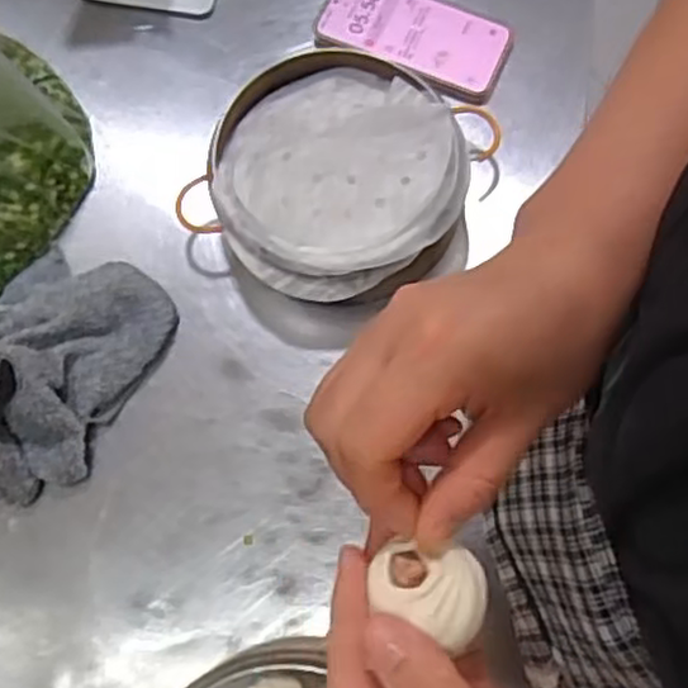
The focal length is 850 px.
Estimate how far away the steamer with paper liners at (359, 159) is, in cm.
58.0
